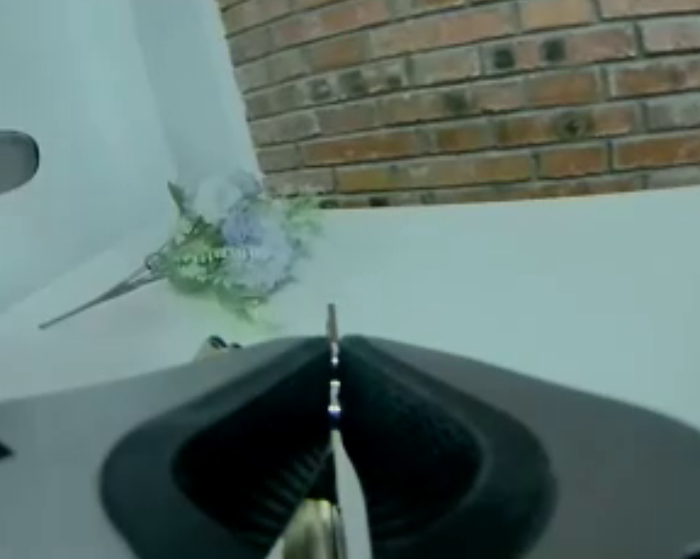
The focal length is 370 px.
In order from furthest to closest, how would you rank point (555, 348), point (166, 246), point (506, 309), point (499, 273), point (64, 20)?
point (64, 20), point (166, 246), point (499, 273), point (506, 309), point (555, 348)

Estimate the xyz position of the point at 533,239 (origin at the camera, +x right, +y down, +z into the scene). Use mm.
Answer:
(171, -30, 326)

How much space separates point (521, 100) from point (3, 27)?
85.4cm

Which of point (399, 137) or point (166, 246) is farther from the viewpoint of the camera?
point (399, 137)

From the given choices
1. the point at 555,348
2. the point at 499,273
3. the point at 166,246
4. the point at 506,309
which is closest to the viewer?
the point at 555,348

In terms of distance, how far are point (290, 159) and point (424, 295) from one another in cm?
50.1

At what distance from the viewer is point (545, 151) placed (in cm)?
52.5

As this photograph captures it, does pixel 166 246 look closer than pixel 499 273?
No

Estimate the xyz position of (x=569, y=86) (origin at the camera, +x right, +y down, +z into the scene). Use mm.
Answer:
(342, -268, 454)

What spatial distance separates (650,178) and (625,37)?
0.748ft

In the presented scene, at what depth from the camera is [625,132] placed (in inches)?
18.23

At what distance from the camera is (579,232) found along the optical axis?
0.315m

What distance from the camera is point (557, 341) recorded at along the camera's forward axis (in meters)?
0.229

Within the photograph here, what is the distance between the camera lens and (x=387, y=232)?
40.2 cm

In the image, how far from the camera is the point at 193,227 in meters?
0.311

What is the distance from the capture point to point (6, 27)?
35.0 centimetres

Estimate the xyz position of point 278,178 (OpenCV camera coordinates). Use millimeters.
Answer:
(-151, -206, 737)

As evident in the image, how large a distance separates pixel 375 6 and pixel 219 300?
502 mm

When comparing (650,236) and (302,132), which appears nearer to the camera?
(650,236)

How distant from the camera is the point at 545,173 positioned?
21.49 inches

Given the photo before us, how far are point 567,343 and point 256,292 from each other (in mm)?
237

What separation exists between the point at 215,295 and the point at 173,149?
353mm

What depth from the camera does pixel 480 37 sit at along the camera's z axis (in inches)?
17.92
